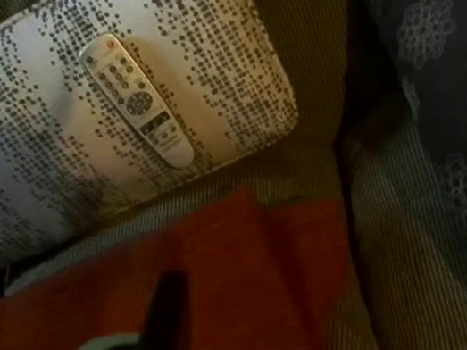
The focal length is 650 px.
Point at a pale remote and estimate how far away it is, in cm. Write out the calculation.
Position in the image: (104, 56)
Opposite edges: (92, 41), (186, 165)
Span in the image = sqrt((186 - 92)**2 + (165 - 41)**2) = 156 px
Real span ~ 16.5 cm
Distance = focal length * real span / span in the image = 650 * 16.5 / 156 = 68.8 cm
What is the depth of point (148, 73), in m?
0.700
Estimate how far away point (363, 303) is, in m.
0.749
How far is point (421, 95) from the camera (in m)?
0.688
